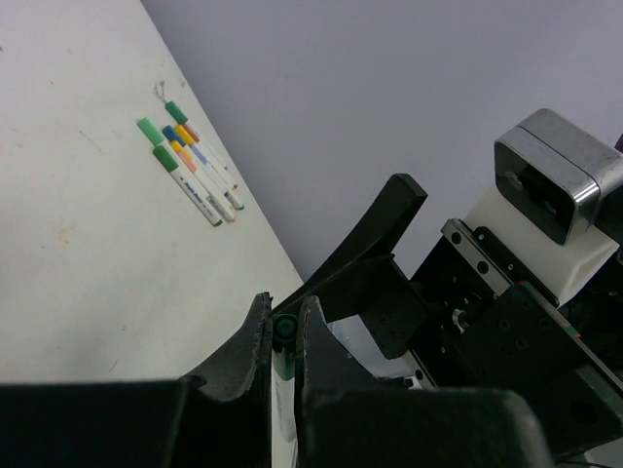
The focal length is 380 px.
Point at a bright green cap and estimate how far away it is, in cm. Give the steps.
Location: (161, 153)
Edge pixels: (156, 146), (174, 169)
Apparent size = √((174 − 156)² + (169 − 146)²) = 29 px
Real size ≈ 3.1 cm
Distance = focal length × real size ÷ apparent size = 380 × 3.1 ÷ 29 = 40.6 cm
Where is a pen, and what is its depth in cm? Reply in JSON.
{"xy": [171, 107], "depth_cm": 48.9}
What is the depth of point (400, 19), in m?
0.54
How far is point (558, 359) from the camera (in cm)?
14.6
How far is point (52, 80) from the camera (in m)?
0.33
